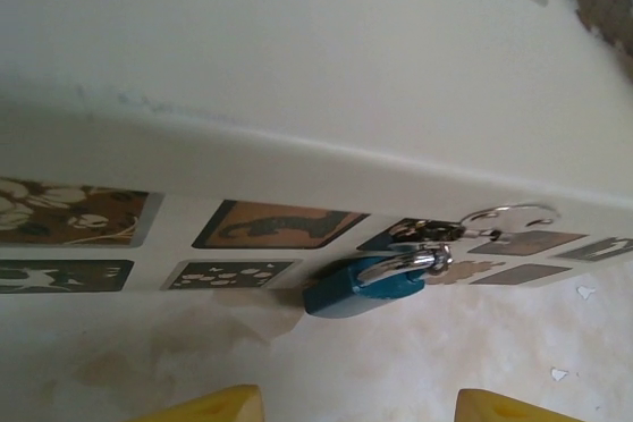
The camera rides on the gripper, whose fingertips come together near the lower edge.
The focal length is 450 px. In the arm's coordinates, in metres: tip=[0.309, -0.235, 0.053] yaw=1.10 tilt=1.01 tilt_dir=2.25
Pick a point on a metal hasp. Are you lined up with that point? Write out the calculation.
Metal hasp: pixel (425, 230)
Going straight down, the gripper lands at: (284, 419)
Error right in the picture ≈ 0.003 m
Error up in the picture ≈ 0.035 m
Picture right, in the arm's axes = (cos(yaw), sin(yaw)) = (cos(1.10), sin(1.10)) = (0.454, 0.891)
Picture up, in the arm's axes = (-sin(yaw), cos(yaw)) = (-0.891, 0.454)
Move = error right × picture right + error up × picture up = 0.003 × (0.454, 0.891) + 0.035 × (-0.891, 0.454) = (-0.030, 0.019) m
Goal = tip + move = (0.309, -0.235) + (-0.030, 0.019) = (0.279, -0.216) m
Distance to move = √((-0.030)² + 0.019²) = 0.036 m
Lined up (within 0.02 m)? 0.036 ≥ 0.02, so no
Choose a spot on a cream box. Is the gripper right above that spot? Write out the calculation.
Cream box: pixel (339, 74)
Going straight down, the gripper lands at: (284, 419)
Error right in the picture ≈ -0.033 m, after correcting for the viewing angle (in raw pixels, the point is right of the landing spot)
Error up in the picture ≈ 0.038 m
Picture right, in the arm's axes = (cos(yaw), sin(yaw)) = (cos(1.10), sin(1.10)) = (0.454, 0.891)
Picture up, in the arm's axes = (-sin(yaw), cos(yaw)) = (-0.891, 0.454)
Move = error right × picture right + error up × picture up = -0.033 × (0.454, 0.891) + 0.038 × (-0.891, 0.454) = (-0.049, -0.012) m
Goal = tip + move = (0.309, -0.235) + (-0.049, -0.012) = (0.260, -0.247) m
Distance to move = √((-0.049)² + (-0.012)²) = 0.050 m
Lined up (within 0.02 m)? 0.050 ≥ 0.02, so no
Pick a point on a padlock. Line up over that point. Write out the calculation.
Padlock: pixel (363, 286)
Going straight down, the gripper lands at: (284, 419)
Error right in the picture ≈ 0.002 m
Error up in the picture ≈ 0.029 m
Picture right, in the arm's axes = (cos(yaw), sin(yaw)) = (cos(1.10), sin(1.10)) = (0.454, 0.891)
Picture up, in the arm's axes = (-sin(yaw), cos(yaw)) = (-0.891, 0.454)
Move = error right × picture right + error up × picture up = 0.002 × (0.454, 0.891) + 0.029 × (-0.891, 0.454) = (-0.025, 0.015) m
Goal = tip + move = (0.309, -0.235) + (-0.025, 0.015) = (0.284, -0.220) m
Distance to move = √((-0.025)² + 0.015²) = 0.029 m
Lined up before the move (within 0.02 m)? 0.029 ≥ 0.02, so no
